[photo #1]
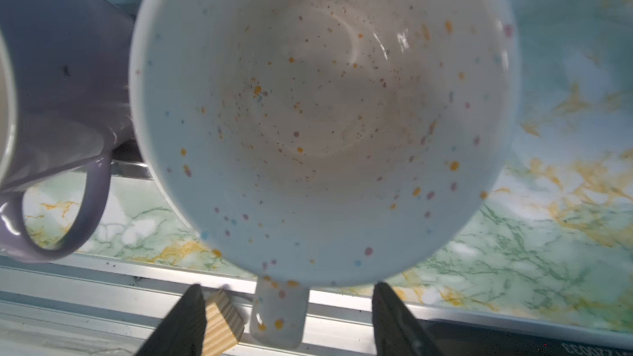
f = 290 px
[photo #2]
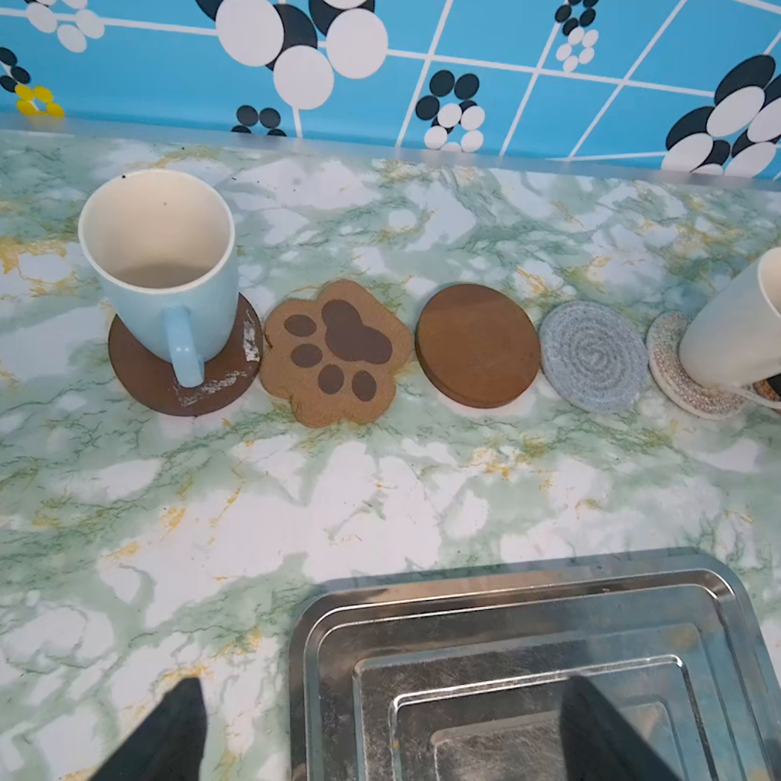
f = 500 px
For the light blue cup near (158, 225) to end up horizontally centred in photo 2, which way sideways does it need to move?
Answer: right
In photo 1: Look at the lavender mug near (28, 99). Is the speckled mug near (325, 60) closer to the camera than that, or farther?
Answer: farther
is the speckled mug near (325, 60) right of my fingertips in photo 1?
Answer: yes
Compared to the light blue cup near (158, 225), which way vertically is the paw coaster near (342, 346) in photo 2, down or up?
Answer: down
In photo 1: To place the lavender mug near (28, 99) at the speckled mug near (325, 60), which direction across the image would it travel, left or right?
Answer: right
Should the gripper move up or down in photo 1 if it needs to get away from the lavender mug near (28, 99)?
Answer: down
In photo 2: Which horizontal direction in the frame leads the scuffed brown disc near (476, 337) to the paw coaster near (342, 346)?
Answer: left
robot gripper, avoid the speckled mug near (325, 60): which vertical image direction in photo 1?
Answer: down
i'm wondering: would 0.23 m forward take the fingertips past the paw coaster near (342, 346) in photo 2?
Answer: no
